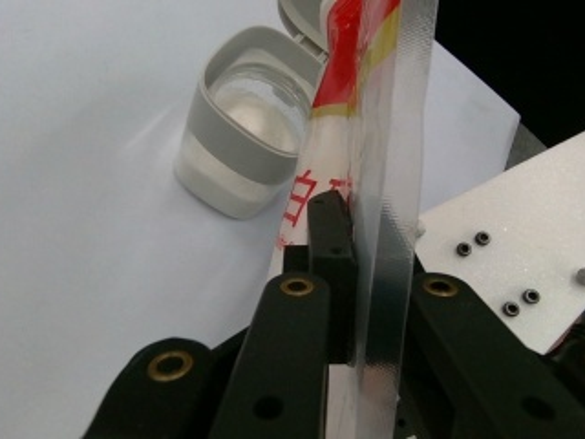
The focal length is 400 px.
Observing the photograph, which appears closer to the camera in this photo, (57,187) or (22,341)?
(22,341)

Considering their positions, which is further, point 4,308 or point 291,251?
point 4,308

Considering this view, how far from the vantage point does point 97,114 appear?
280 mm

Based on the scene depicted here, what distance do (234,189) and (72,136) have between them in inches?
4.69

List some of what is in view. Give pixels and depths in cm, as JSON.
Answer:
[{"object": "container", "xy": [247, 138], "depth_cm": 20.1}]

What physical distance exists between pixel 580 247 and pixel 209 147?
0.577ft

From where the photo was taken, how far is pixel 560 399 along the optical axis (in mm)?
49

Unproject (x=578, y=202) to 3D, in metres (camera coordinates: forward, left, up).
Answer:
(0.120, -0.089, 0.005)

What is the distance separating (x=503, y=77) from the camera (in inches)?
49.04

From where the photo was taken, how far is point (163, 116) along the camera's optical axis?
0.979 feet

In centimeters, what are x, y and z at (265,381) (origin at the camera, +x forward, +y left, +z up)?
(5.5, 0.4, -2.2)

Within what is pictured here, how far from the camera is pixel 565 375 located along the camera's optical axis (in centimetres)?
5.8

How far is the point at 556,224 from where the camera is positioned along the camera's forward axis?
119mm

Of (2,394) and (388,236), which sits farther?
(2,394)

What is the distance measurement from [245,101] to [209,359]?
0.237 meters

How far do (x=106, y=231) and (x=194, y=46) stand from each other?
0.171 metres

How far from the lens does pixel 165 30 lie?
0.324 meters

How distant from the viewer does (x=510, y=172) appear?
127mm
